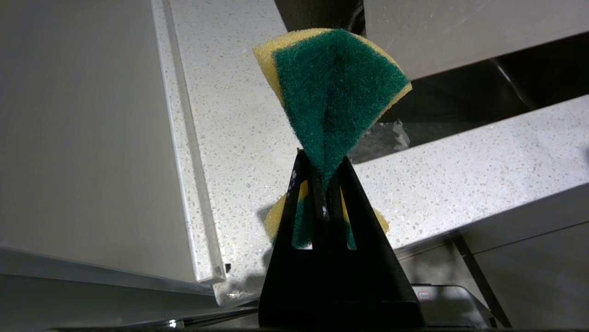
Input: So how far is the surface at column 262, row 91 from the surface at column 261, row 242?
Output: 19cm
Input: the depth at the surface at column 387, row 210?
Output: 30cm
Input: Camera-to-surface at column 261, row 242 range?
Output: 30cm
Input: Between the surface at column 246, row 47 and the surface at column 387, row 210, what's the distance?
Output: 29cm
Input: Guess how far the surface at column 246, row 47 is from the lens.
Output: 42cm
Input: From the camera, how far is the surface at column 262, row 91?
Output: 38cm
